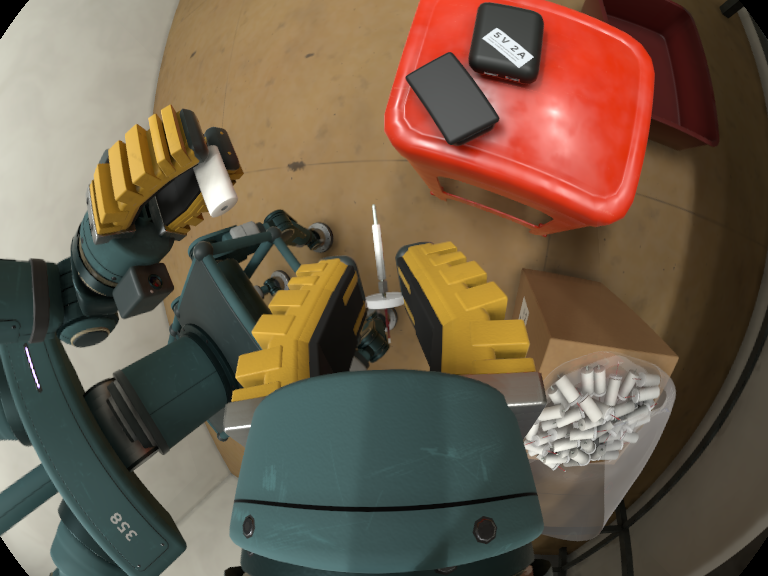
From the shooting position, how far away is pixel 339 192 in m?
0.784

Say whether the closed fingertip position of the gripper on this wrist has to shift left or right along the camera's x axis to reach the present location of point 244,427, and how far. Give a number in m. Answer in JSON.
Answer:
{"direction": "left", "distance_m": 0.033}

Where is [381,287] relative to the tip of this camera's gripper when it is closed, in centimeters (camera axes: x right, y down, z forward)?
(0.0, -0.3, 1.1)

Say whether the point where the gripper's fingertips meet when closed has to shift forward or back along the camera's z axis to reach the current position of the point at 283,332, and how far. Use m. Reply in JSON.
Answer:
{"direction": "back", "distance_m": 0.036}

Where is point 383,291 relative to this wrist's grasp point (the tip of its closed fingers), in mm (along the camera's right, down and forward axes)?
(1, -1, 11)

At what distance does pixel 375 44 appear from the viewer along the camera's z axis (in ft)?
1.949

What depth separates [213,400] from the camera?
0.388 meters

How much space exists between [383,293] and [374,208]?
0.040 metres

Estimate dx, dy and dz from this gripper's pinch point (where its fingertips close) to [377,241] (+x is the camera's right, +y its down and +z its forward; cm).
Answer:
(-0.2, -2.4, 0.8)

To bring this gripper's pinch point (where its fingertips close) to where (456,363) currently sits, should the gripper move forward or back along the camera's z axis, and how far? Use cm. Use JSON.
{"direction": "back", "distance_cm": 5.4}

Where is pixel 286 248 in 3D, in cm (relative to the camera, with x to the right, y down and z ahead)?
(-19.3, -7.8, 51.9)

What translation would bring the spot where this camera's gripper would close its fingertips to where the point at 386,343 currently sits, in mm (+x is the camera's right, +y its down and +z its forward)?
(7, 122, 489)

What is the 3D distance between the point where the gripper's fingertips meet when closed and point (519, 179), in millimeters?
190

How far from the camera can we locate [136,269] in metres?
0.118

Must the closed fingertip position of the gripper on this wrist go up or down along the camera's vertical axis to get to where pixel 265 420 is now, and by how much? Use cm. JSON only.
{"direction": "down", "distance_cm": 2.3}

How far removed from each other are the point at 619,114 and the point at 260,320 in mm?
325

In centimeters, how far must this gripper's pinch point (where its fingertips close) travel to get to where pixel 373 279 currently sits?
71.1

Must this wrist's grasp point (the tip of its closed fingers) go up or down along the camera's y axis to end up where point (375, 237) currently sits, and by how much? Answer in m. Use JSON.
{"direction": "up", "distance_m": 0.026}

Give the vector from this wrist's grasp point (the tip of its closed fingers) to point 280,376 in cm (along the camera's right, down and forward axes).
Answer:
(-2.7, 2.2, -4.9)
